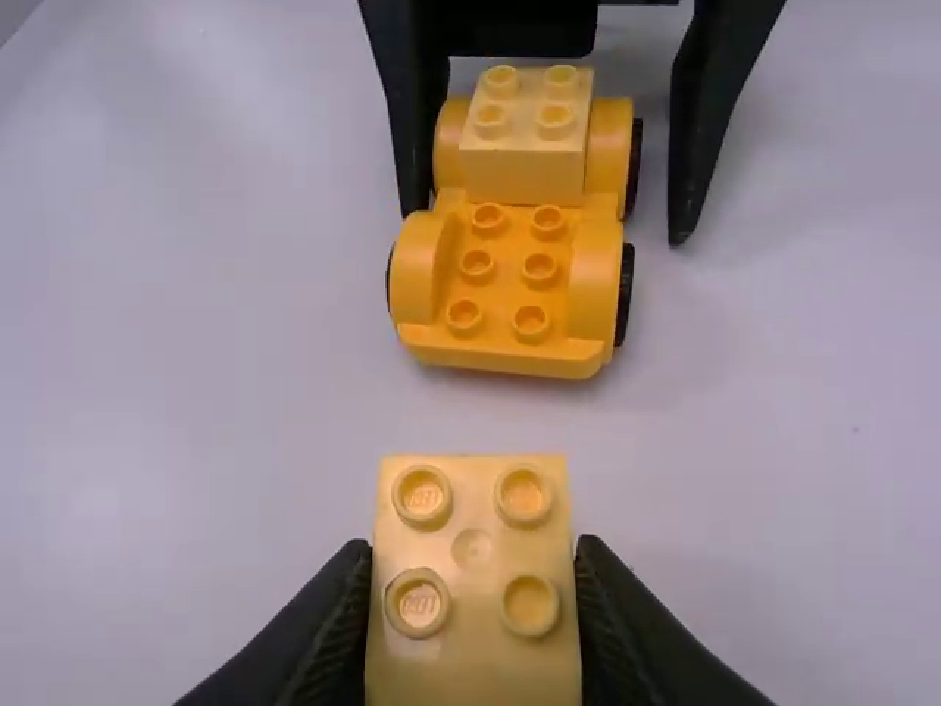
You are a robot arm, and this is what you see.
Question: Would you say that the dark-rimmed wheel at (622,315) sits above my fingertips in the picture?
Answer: yes

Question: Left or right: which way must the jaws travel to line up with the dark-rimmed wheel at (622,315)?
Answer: right

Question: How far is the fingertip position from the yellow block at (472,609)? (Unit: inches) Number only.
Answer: 0.4

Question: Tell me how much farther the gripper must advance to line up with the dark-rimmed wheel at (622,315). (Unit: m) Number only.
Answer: 0.056

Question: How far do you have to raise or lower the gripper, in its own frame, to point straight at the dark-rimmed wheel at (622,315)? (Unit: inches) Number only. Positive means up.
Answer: 0.9

